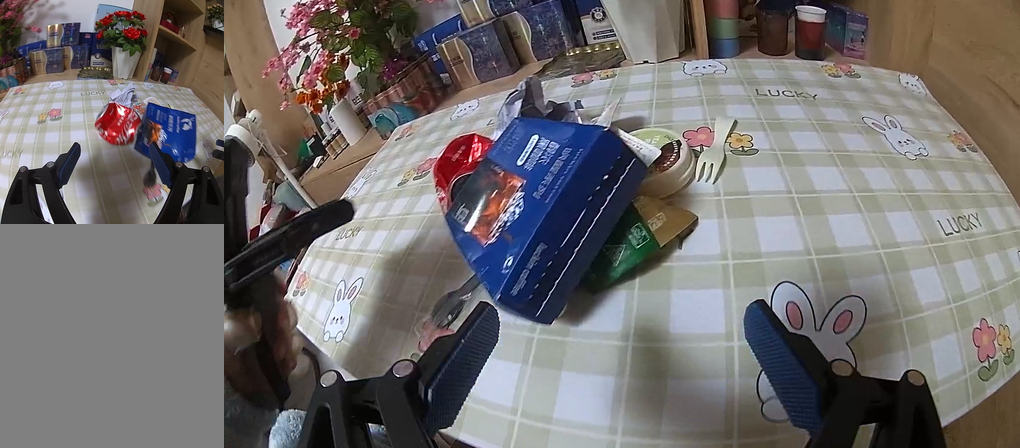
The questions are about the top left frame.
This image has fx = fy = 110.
**What's the camera depth reading for the spot at <111, 125>? Give it in mm. Roughly is fine. Answer in JSON.**
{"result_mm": 237}

**What's the distance to the crumpled red wrapper at <118, 125> from the camera position? Give it in mm. Roughly is fine. Answer in JSON.**
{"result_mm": 235}

**Please determine how far apart the crumpled red wrapper at <118, 125> and the spot at <172, 149> are. Give it in mm. Roughly is fine. Answer in JSON.**
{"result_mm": 141}

**Give me the range from the camera to the spot at <172, 149>. Give it in mm. Roughly is fine. Answer in JSON.**
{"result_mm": 205}

**So how far away from us is the spot at <101, 84> in this picture? Give it in mm. Roughly is fine. Answer in JSON.**
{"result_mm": 455}

**what is distance of the spot at <119, 109> to the camera
Give it in mm. Roughly is fine. Answer in JSON.**
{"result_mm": 258}

**How far is the spot at <142, 201> from where the picture was taken? Give it in mm. Roughly is fine. Answer in JSON.**
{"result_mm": 138}

**the spot at <113, 172> or the spot at <178, 102> nearer to camera
Answer in JSON.**
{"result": "spot at <113, 172>"}

